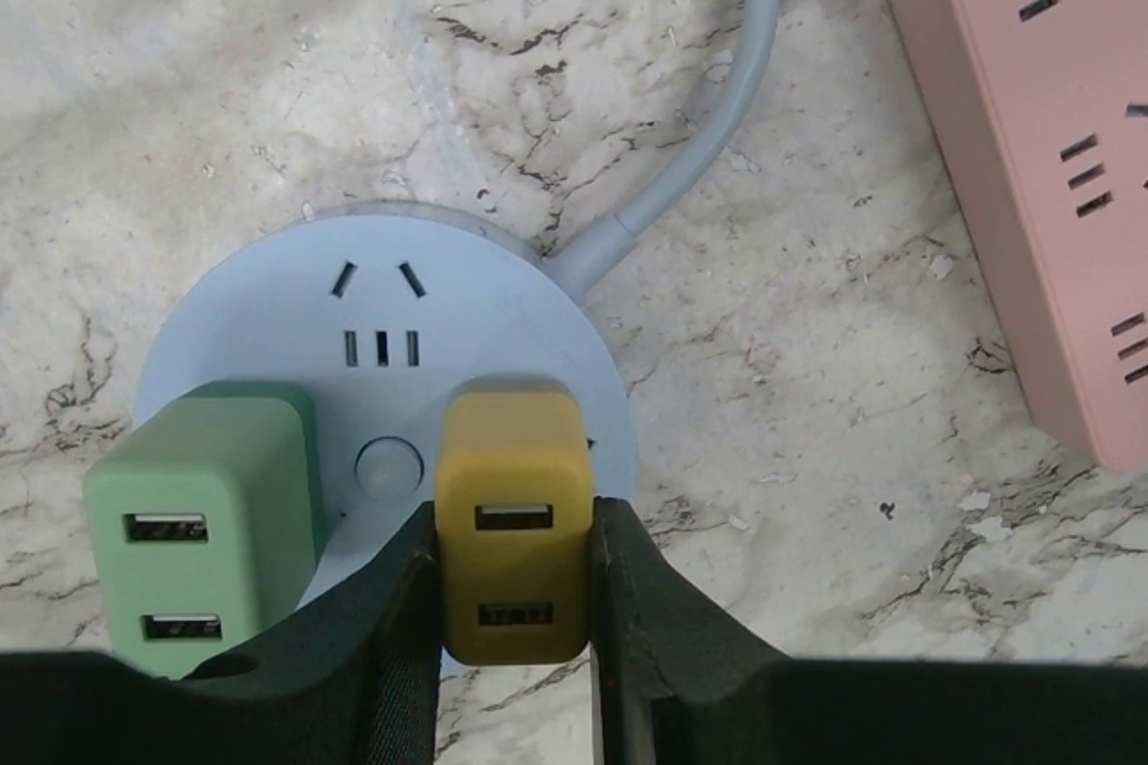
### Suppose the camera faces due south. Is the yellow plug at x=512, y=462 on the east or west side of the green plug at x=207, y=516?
west

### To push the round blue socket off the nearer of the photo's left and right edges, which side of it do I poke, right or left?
right

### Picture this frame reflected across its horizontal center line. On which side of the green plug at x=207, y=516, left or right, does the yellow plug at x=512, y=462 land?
right

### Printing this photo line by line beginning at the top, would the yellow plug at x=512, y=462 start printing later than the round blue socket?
yes

